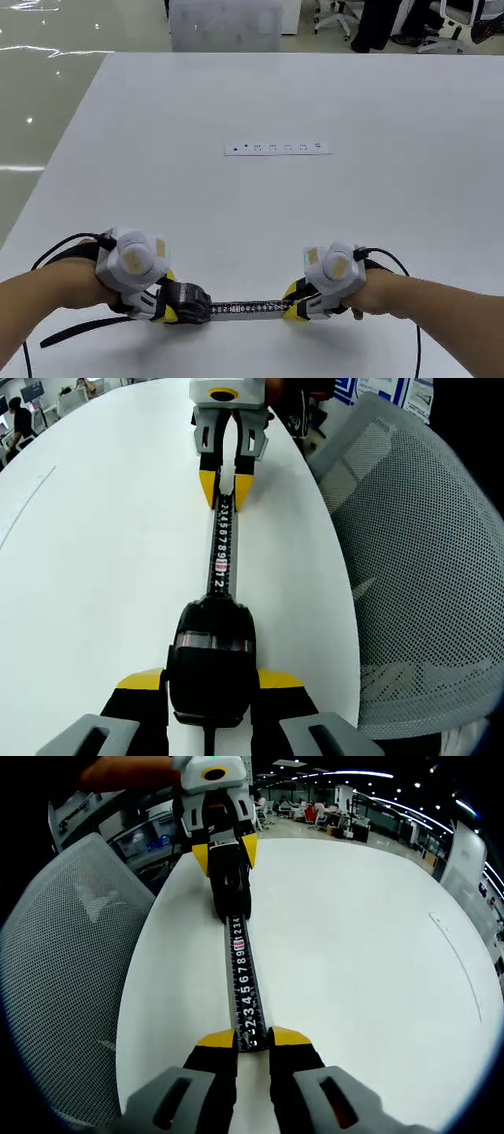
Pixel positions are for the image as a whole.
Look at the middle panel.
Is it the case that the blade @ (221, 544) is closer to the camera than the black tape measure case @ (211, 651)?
nope
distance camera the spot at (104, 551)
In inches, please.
Looks like 7.9 in.
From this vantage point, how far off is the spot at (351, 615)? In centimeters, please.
Depth: 19.8 cm.
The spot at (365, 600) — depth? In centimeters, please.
Around 23.5 cm.
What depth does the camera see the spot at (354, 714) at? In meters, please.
Its depth is about 0.145 m.
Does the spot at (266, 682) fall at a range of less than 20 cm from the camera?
yep
